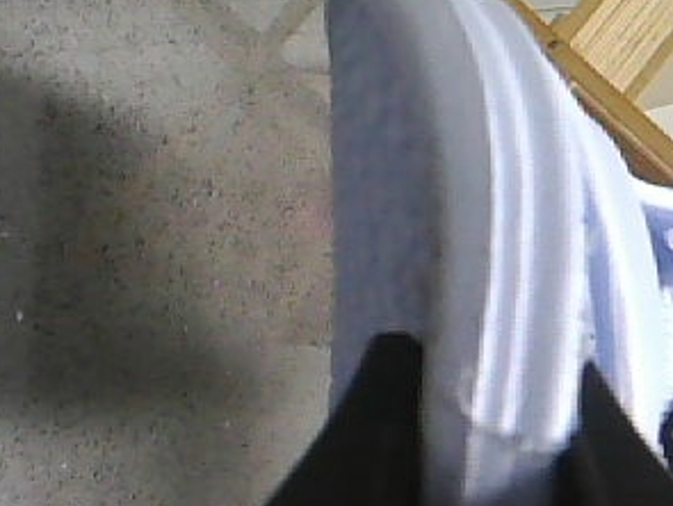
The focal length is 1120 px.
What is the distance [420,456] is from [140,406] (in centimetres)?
38.2

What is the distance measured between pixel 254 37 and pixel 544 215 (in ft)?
1.715

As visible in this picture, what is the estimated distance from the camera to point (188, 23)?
51.9cm

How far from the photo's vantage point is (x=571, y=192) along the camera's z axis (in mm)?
102

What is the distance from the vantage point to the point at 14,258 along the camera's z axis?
38.0 centimetres

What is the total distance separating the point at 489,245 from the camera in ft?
0.320

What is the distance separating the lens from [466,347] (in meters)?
0.094

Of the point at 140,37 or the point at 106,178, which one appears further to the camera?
the point at 140,37

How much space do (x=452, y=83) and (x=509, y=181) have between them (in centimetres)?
1.2

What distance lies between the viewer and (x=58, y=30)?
409 mm

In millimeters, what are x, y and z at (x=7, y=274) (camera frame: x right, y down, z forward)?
(-103, 6, 378)

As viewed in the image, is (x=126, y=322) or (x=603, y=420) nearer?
(x=603, y=420)

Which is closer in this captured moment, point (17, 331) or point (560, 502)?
point (560, 502)

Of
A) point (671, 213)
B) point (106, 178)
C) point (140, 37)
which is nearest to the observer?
point (671, 213)

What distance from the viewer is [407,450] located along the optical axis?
9.3cm

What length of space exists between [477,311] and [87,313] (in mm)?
346

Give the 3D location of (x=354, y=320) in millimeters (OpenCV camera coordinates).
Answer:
(2, 8, 134)

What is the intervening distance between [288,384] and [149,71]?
0.228m

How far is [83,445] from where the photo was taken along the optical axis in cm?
42.3

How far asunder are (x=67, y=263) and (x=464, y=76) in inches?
12.76

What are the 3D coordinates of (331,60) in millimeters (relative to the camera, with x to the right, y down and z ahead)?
(-1, -24, 138)

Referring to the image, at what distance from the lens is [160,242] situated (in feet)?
1.599

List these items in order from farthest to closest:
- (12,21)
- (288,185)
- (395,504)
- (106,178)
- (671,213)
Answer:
(288,185)
(106,178)
(12,21)
(671,213)
(395,504)
